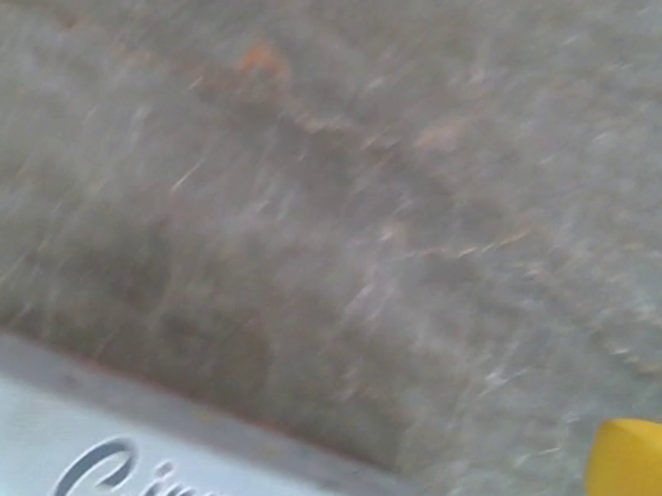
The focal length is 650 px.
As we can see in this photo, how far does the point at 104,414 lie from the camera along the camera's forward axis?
0.146m

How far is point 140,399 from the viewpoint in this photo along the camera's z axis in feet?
0.618

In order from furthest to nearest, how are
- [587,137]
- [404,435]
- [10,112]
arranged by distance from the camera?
[587,137] > [404,435] > [10,112]

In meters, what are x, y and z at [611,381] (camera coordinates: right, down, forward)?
(0.112, 0.053, 0.277)

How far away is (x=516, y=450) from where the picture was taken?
0.263m

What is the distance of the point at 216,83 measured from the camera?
232 mm

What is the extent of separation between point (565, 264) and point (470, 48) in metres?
0.095

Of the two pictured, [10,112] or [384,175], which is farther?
[384,175]

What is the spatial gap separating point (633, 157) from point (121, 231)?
212 millimetres

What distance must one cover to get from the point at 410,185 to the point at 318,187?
3.7cm

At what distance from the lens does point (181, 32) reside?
0.750 feet

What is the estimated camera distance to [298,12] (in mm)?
242

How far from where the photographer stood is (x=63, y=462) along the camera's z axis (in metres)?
0.142

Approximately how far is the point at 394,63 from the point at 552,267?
103 millimetres

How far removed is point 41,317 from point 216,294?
0.060 metres

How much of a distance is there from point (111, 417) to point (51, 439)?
0.014 m

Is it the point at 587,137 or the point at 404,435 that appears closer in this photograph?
the point at 404,435

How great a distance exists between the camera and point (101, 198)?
0.717 feet

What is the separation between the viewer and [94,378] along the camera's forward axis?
0.193 meters

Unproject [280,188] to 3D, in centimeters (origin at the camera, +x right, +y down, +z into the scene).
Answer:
(-1.9, -2.2, 23.8)

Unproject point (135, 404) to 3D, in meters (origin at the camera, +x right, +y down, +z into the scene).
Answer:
(-0.053, 0.042, 0.172)

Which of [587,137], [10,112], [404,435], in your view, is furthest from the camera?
[587,137]

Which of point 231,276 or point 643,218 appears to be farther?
point 643,218
